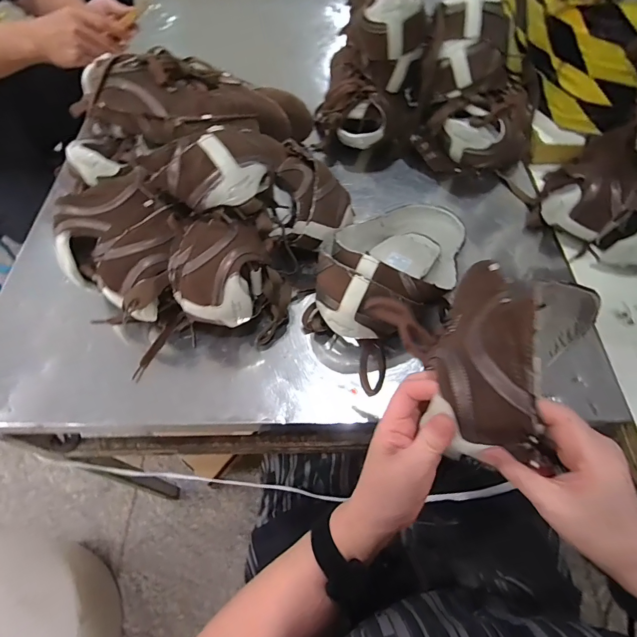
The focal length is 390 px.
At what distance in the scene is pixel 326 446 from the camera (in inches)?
23.58

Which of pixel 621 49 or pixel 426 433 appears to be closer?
pixel 426 433

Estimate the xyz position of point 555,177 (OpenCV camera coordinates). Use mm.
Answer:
(384, -228, 632)

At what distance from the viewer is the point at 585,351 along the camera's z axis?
1.666ft

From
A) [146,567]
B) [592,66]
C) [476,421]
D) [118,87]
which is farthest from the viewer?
[146,567]

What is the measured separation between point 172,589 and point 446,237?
109.9cm

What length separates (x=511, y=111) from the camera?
656 millimetres

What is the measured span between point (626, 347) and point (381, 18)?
0.582 meters

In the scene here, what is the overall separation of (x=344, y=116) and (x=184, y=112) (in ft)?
0.910

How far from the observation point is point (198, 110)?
534 mm

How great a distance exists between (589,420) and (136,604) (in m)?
1.125

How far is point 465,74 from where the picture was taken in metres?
0.613

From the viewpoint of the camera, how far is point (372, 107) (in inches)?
26.07

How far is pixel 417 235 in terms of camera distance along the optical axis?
1.891 feet

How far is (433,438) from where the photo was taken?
29.2cm

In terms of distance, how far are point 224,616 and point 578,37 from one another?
3.011 ft

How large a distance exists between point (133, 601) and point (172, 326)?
0.908 metres

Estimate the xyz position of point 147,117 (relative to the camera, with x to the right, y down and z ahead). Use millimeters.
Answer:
(-233, -275, 535)

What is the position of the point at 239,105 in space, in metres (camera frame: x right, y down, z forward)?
(-0.110, -0.294, 0.540)

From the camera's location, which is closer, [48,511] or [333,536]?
[333,536]

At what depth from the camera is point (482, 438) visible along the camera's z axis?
0.927 ft

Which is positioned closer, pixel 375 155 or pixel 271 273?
pixel 271 273

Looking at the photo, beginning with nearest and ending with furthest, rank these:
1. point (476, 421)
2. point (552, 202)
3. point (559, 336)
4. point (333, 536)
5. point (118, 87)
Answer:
point (476, 421)
point (333, 536)
point (559, 336)
point (118, 87)
point (552, 202)
